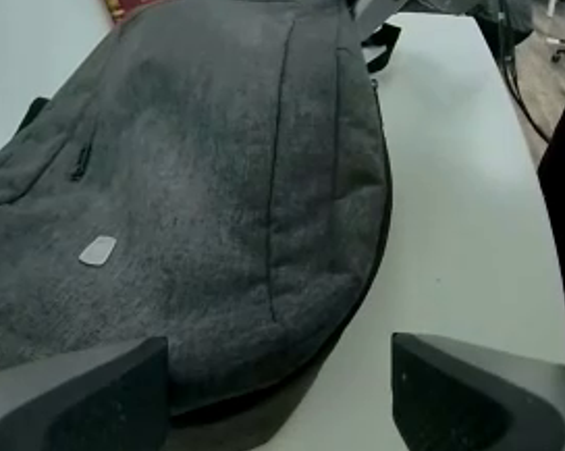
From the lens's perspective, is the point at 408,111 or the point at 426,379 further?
the point at 408,111

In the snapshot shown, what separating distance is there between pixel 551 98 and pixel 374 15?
2068 millimetres

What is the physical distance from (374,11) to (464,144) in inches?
5.76

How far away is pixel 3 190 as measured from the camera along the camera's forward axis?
192 millimetres

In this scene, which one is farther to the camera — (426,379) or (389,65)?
(389,65)

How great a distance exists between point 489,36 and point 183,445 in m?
2.543

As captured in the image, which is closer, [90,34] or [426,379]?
[426,379]

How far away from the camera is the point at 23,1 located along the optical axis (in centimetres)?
30.4

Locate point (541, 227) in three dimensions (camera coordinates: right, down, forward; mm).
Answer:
(166, 6, 170)

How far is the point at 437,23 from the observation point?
412 millimetres

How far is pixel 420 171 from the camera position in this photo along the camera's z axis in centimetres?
21.7

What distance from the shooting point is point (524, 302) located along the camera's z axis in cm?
14.6

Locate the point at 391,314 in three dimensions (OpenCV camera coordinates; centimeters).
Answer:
(5.6, 4.7, 15.8)

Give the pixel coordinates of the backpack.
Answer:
(179,175)

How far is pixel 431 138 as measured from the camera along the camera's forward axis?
23.9cm

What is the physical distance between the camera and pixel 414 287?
0.537ft

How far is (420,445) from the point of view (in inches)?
2.89

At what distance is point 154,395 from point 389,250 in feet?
0.479
